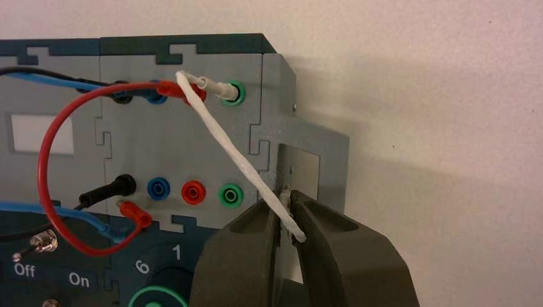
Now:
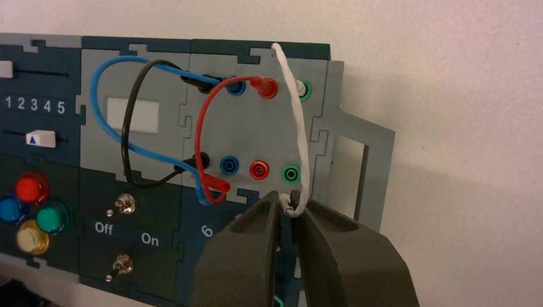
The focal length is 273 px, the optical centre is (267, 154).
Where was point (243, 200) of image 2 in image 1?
[179, 228]
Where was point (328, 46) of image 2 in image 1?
[261, 36]
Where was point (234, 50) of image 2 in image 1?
[150, 49]
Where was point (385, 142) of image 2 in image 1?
[337, 149]
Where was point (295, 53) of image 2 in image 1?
[223, 47]
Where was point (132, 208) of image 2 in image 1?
[54, 245]
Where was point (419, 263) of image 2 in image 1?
hidden
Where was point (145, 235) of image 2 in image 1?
[73, 275]
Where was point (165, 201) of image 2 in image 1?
[91, 234]
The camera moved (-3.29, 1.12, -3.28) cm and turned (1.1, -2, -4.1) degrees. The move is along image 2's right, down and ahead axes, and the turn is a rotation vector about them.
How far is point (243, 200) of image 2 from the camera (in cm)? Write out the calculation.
In image 1: (179, 228)
Lens distortion: small
Without the rotation = (179, 228) rotated by (-1.1, 2, 4.1) degrees = (184, 227)
Parallax in x = 184 - 243 = -59 px
Pixels from centre = 184 - 267 = -83 px
Depth = (focal length × move right - pixels from centre × move ahead) / parallax = (273 × (-3.29) - (-83) × (-3.28)) / (-59) = (-898.17 - 272.24) / (-59) = -1170.41 / (-59) = 19.8 cm
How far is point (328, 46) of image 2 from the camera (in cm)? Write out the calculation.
In image 1: (261, 36)
Lens distortion: small
Without the rotation = (261, 36) rotated by (-1.1, 2, 4.1) degrees = (279, 42)
Parallax in x = 279 - 328 = -49 px
Pixels from centre = 279 - 267 = 12 px
Depth = (focal length × move right - pixels from centre × move ahead) / parallax = (273 × (-3.29) - 12 × (-3.28)) / (-49) = (-898.17 - (-39.36)) / (-49) = -858.81 / (-49) = 17.5 cm
